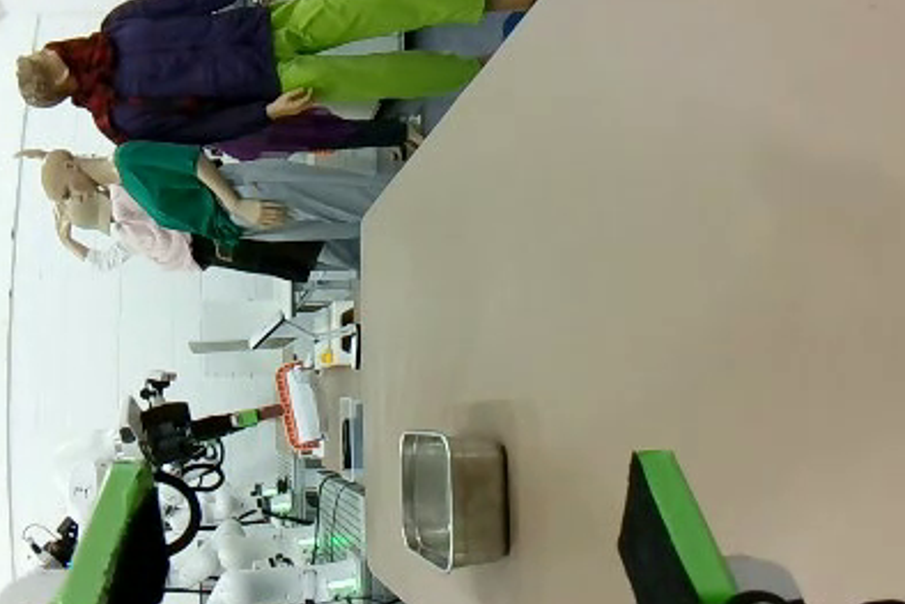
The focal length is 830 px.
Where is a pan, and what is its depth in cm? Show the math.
Pixel: (451, 497)
Edge pixels: (452, 436), (458, 569)
Size in pixels = sqrt((458 - 452)**2 + (569 - 436)**2) = 133 px
Actual size ~ 11.6 cm
Distance from the camera = focal length * actual size / size in pixels = 830 * 11.6 / 133 = 72.4 cm
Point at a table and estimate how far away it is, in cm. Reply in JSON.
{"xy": [704, 152], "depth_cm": 44.0}
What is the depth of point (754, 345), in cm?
39.3
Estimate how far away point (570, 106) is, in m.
0.61
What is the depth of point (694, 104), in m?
0.45
